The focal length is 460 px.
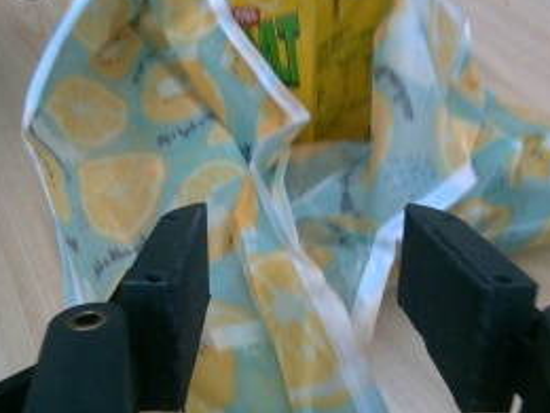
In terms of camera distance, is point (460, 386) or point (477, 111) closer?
point (460, 386)

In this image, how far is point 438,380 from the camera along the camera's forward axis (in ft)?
0.577

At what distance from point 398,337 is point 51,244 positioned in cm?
16.6

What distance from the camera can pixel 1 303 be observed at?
202 mm

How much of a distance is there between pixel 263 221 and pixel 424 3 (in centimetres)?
10.8

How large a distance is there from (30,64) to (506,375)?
0.333m

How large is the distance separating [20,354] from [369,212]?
0.158 meters

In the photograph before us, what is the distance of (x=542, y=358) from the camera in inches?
2.63

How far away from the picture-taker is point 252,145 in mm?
205

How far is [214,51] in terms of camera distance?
206 millimetres

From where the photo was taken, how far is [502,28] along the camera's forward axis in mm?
308

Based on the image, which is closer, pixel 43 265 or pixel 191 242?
pixel 191 242

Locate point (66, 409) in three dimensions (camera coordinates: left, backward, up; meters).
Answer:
(0.024, -0.051, -0.023)

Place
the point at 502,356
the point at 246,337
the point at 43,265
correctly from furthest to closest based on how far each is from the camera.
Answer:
the point at 43,265 → the point at 246,337 → the point at 502,356

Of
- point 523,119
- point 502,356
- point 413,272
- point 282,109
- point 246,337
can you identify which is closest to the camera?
point 502,356

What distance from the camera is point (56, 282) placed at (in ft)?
0.679

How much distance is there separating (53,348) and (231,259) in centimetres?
12.6

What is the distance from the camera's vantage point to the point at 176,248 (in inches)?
3.32

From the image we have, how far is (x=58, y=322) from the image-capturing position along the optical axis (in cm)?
6.6

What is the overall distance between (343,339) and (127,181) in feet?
0.402

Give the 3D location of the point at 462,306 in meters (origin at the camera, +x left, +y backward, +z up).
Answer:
(-0.032, -0.079, -0.017)

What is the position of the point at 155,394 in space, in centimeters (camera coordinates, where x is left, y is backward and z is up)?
(2.0, -7.6, -3.1)

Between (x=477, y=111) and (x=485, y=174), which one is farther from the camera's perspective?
(x=477, y=111)
